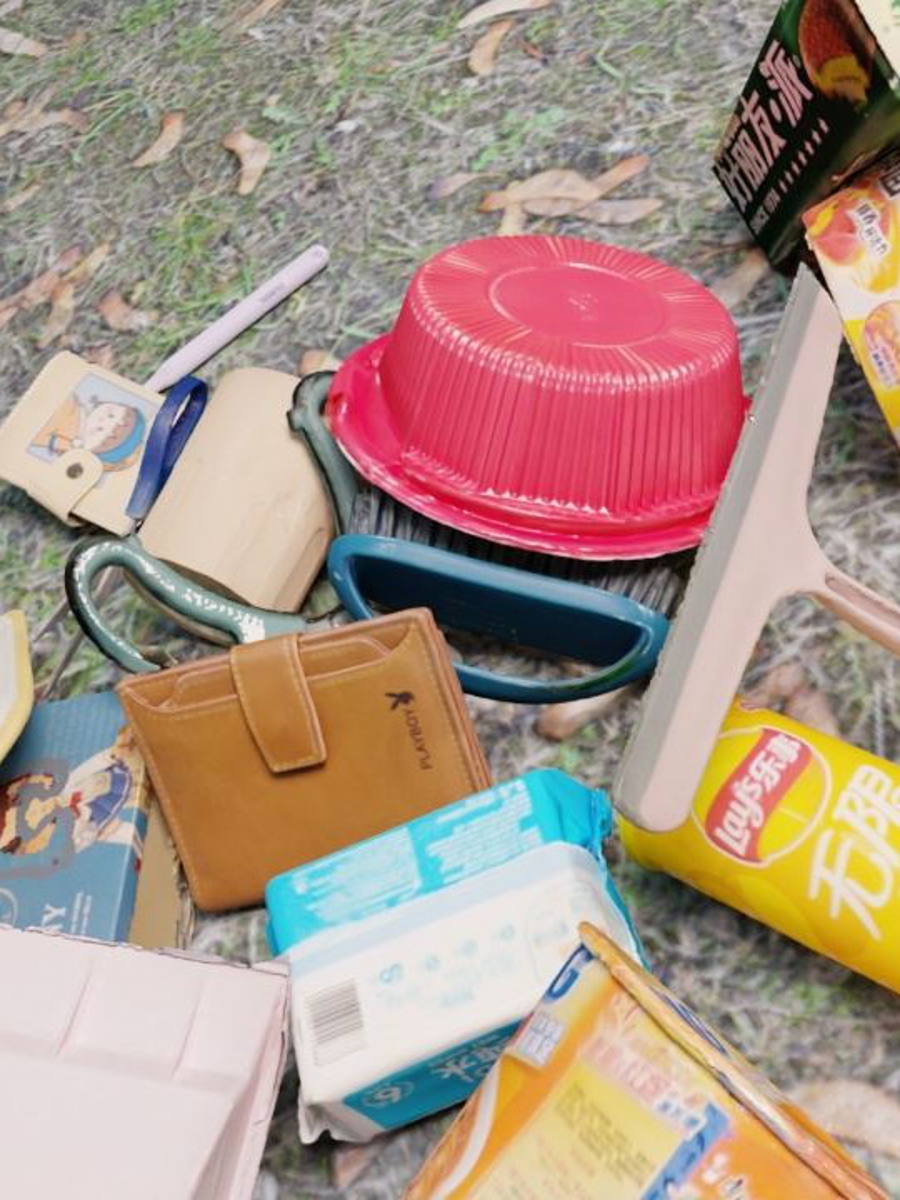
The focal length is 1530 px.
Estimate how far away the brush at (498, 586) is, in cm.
61.2
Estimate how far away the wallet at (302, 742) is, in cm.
59.2
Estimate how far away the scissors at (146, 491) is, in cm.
70.2
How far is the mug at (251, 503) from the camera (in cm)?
69.5
